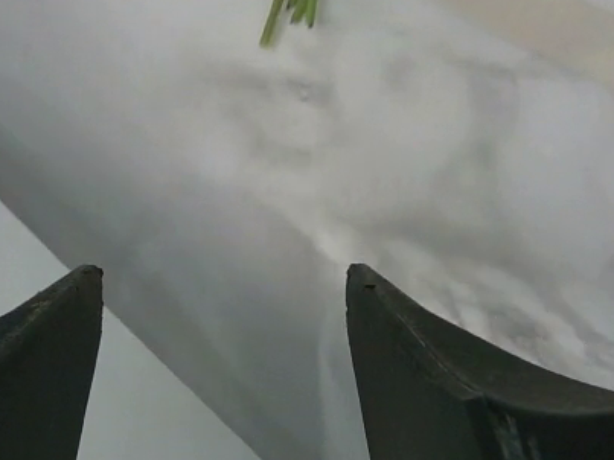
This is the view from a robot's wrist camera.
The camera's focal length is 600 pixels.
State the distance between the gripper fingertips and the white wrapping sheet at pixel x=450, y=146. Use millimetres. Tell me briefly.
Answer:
Straight-line range from the fingertips to the white wrapping sheet at pixel x=450, y=146: 174 millimeters.
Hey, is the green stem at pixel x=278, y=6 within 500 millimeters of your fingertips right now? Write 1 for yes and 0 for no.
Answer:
1
